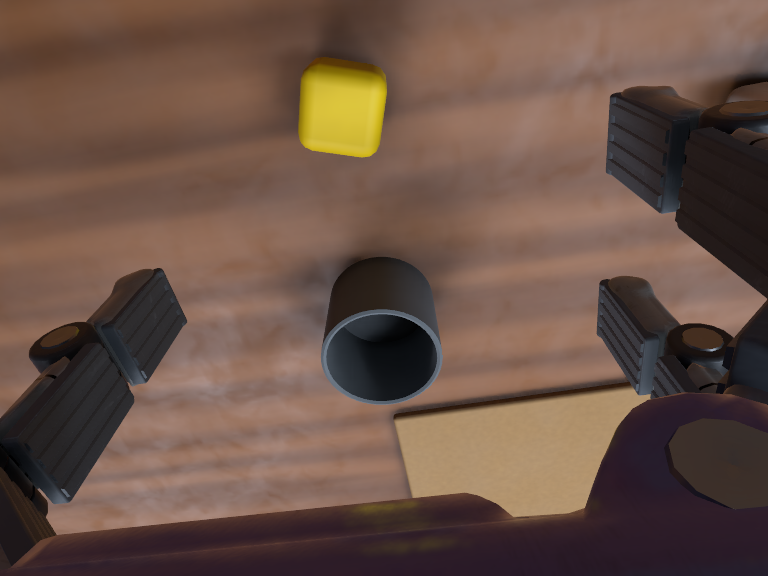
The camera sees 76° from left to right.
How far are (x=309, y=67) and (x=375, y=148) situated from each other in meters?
0.046

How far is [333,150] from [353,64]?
0.041m

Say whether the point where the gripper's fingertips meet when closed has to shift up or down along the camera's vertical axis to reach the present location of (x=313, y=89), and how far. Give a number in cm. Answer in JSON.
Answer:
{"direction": "up", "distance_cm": 8.2}

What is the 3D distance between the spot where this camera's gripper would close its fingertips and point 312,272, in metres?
0.174

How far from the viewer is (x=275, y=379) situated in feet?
1.183

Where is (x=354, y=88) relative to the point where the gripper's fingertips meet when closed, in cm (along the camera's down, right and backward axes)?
(-8.2, -1.2, -7.4)

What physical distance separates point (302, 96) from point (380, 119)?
1.46 inches

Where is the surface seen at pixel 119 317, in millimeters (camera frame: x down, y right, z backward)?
(8, -68, -126)

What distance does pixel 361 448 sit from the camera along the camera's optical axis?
39.9 cm

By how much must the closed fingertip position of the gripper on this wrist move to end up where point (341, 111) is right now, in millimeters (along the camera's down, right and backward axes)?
(-73, -18, -79)

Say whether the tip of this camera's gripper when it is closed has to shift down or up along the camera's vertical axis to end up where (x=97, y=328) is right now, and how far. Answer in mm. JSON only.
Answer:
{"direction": "down", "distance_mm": 18}

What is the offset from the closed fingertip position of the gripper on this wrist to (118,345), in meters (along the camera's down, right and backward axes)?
(0.022, -0.067, 0.021)

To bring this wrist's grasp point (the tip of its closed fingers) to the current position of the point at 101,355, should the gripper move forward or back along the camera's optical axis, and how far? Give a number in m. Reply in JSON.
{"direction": "back", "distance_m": 0.030}

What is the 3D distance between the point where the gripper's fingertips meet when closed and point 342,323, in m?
0.119

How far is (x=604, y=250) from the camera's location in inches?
12.11

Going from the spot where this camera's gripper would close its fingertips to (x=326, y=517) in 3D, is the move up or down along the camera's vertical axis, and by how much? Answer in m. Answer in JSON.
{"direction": "down", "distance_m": 0.027}

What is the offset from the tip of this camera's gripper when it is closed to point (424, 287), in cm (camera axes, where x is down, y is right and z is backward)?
(0.7, 2.6, -15.4)

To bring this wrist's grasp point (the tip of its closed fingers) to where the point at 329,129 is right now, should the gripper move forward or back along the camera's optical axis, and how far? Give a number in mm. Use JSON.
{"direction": "forward", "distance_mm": 83}

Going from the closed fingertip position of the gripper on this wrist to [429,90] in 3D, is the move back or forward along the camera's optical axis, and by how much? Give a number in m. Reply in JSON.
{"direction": "forward", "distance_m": 0.112}

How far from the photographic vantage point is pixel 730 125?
3.45 inches
